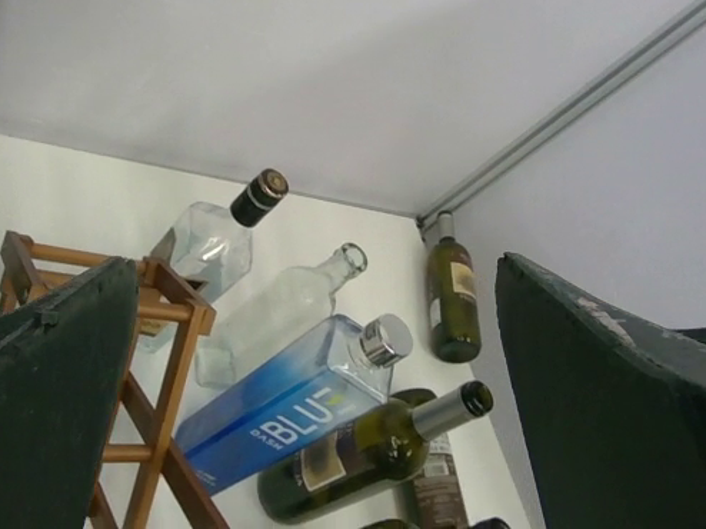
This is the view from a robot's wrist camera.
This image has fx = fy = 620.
Would you mind estimating how wide the wine bottle at <448, 265> is in inches?
Answer:
2.9
What's the range from the camera to the wine bottle at <448, 265> in inches?
Answer:
39.8
